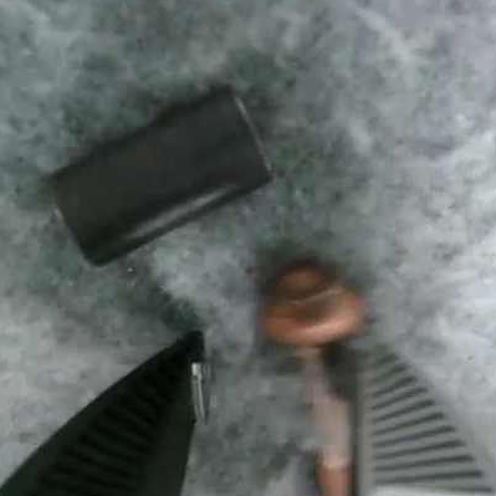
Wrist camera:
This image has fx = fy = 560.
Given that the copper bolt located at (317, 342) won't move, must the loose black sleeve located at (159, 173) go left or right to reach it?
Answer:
right
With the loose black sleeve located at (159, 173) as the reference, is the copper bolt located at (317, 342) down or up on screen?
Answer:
down
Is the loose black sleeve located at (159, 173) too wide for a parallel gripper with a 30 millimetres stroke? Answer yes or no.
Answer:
no
